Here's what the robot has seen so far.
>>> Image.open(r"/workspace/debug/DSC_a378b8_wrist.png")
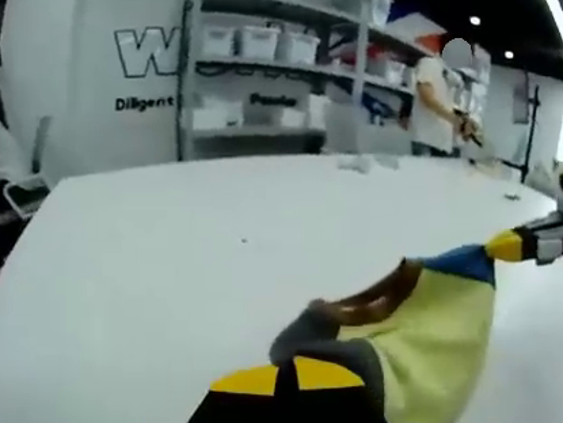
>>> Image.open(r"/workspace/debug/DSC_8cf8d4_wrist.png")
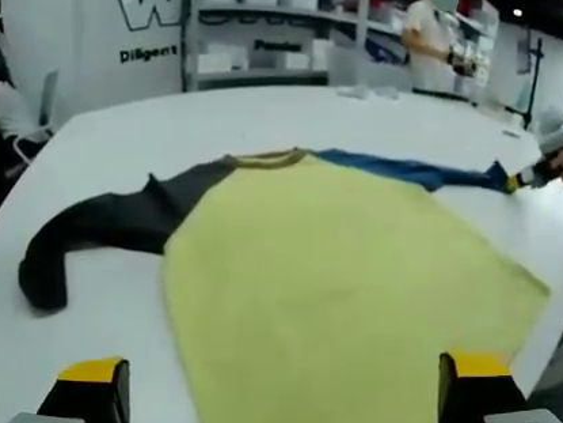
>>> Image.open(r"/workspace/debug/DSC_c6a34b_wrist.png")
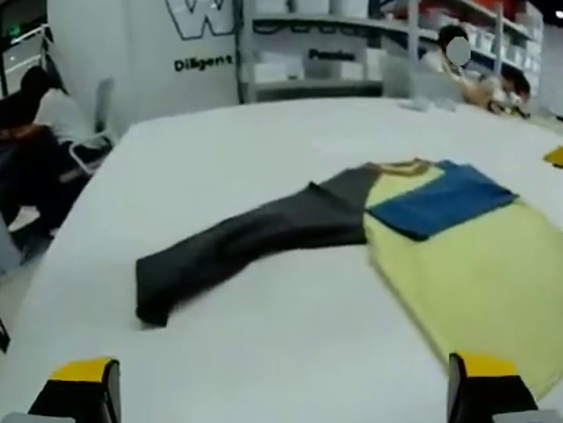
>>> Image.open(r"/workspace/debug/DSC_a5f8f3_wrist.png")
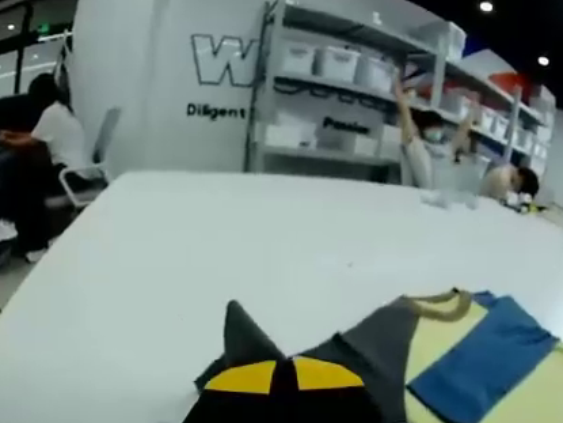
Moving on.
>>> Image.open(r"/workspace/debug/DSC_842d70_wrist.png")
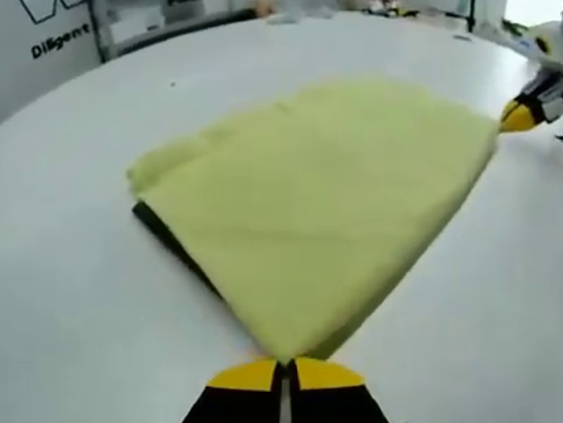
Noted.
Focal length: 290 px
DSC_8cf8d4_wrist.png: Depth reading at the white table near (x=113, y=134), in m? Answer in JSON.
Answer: {"estimate_m": 0.59}
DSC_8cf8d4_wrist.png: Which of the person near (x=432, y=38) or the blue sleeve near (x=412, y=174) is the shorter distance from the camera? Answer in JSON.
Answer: {"estimate": "blue sleeve"}
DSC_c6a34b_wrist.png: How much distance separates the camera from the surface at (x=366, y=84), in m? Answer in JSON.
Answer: {"estimate_m": 2.27}
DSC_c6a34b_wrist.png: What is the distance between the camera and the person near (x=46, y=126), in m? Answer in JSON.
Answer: {"estimate_m": 1.35}
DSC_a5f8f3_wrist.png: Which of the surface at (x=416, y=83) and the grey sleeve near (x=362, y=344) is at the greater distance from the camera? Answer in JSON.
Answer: {"estimate": "surface at (x=416, y=83)"}
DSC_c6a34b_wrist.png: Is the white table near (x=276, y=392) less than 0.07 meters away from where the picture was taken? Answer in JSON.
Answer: {"estimate": false}
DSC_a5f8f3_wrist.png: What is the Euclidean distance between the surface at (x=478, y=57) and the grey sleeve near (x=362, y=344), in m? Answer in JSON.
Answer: {"estimate_m": 4.32}
